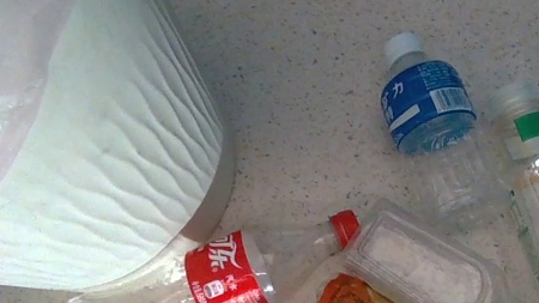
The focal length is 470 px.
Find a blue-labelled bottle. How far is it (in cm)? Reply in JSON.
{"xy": [429, 111], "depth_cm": 33.3}
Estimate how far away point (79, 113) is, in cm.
21.1
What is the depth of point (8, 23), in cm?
14.7
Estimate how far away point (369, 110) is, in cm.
41.0
